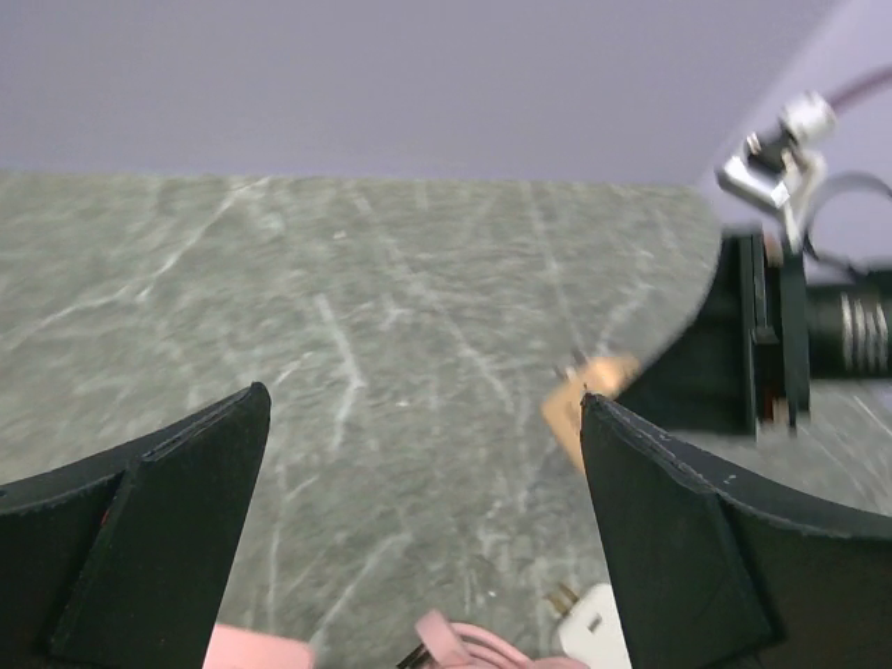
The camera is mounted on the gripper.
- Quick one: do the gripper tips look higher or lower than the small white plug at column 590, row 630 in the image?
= higher
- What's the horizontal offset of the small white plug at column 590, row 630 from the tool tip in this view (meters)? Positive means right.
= 0.104
